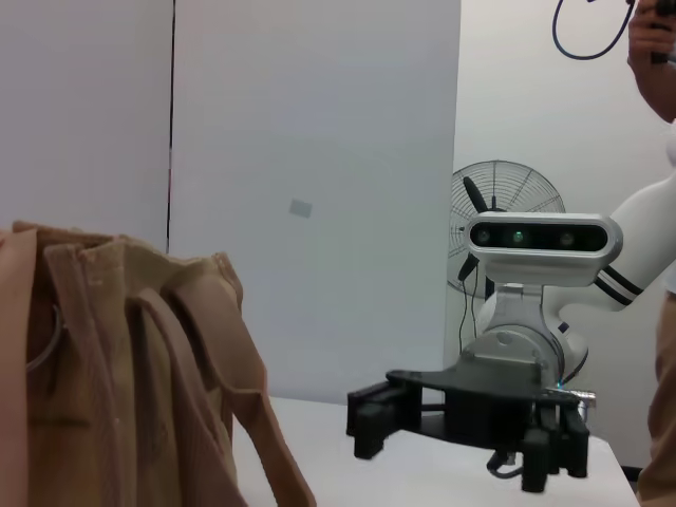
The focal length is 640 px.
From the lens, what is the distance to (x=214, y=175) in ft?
3.077

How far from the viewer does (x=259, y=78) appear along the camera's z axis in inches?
36.11

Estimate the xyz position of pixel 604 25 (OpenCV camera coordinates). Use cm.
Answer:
(104.0, -87.7, 247.0)

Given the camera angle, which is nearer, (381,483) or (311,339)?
(381,483)

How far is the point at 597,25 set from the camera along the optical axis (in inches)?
97.36

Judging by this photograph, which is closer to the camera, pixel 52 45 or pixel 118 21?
pixel 52 45

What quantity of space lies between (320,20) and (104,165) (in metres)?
0.354

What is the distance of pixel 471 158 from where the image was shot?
2665 mm

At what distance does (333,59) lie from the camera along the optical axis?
35.16 inches

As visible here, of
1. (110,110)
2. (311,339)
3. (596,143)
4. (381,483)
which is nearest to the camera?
(381,483)

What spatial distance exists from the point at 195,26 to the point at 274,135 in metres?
0.199

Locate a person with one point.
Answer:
(663,350)

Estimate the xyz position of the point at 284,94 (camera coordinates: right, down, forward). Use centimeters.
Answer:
(-6.5, -22.9, 91.0)

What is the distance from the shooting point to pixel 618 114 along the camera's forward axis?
255.5 cm

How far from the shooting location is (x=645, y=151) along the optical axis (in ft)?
8.349

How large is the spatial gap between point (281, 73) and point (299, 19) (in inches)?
3.01

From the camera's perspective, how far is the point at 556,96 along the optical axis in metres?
2.583

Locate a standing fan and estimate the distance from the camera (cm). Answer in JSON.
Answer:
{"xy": [508, 201], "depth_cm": 272.4}

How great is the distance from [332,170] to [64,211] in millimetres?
354
